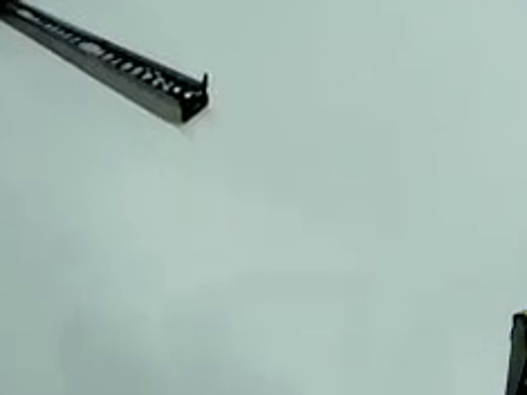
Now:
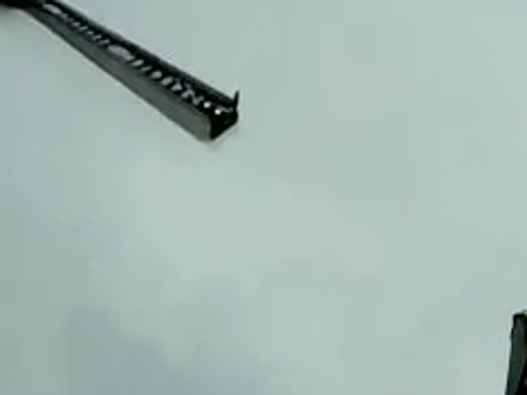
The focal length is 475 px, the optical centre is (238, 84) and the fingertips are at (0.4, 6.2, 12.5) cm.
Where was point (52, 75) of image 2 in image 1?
[26, 75]
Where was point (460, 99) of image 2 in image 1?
[434, 78]
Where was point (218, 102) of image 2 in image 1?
[188, 86]
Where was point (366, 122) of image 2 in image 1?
[339, 102]
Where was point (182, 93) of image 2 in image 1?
[153, 81]
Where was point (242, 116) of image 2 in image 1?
[213, 98]
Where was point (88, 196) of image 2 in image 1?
[66, 187]
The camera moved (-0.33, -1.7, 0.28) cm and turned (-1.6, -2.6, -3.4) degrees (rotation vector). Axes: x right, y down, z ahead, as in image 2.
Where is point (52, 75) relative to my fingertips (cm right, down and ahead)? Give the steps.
Same point in image 1: (26, 75)
Lens distortion: noticeable, but triangulation still works here
Corrected for the turn = (26, 75) rotated by (1.6, 2.6, 3.4) degrees = (52, 50)
Shift in y = 50 - 75 = -25 px
Pixels from centre = 50 - 84 = -34 px
Depth = (focal length · move down - pixels from centre · move ahead) / shift = (475 · (-1.7) - (-34) · 0.28) / (-25) = (-807.5 - (-9.52)) / (-25) = -797.98 / (-25) = 31.9 cm
Right of the camera ≈ -13.2 cm
Down from the camera ≈ -0.7 cm
Offset = (right, down, depth) - fingertips = (-13.2, -0.7, 31.9) - (0.4, 6.2, 12.5) = (-13.6, -6.9, 19.4) cm
If I closed now, would that point be between the fingertips? no
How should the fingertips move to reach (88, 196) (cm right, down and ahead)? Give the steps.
Same point in image 1: (66, 187)
Lens distortion: noticeable, but triangulation still works here
Corrected for the turn = (66, 187) rotated by (1.6, 2.6, 3.4) degrees = (86, 162)
Shift in y = 162 - 196 = -34 px
Pixels from centre = 162 - 84 = 78 px
Depth = (focal length · move down - pixels from centre · move ahead) / shift = (475 · (-1.7) - 78 · 0.28) / (-34) = (-807.5 - 21.84) / (-34) = -829.34 / (-34) = 24.4 cm
Right of the camera ≈ -8.1 cm
Down from the camera ≈ 6.0 cm
Offset = (right, down, depth) - fingertips = (-8.1, 6.0, 24.4) - (0.4, 6.2, 12.5) = (-8.5, -0.2, 11.9) cm
If I closed now, would that point be between the fingertips? no
